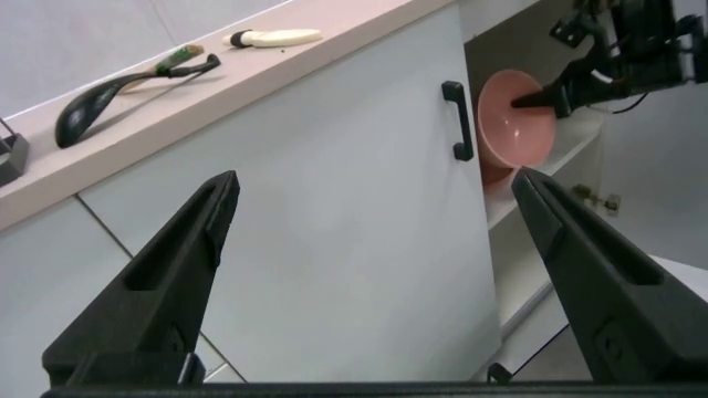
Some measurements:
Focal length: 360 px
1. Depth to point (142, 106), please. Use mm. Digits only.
314
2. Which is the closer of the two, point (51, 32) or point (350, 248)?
point (350, 248)
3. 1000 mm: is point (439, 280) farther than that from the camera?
no
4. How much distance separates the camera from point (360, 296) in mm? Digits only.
443
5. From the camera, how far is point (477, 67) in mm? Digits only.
861
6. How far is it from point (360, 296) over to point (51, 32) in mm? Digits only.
735
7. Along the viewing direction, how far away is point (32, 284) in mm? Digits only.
257
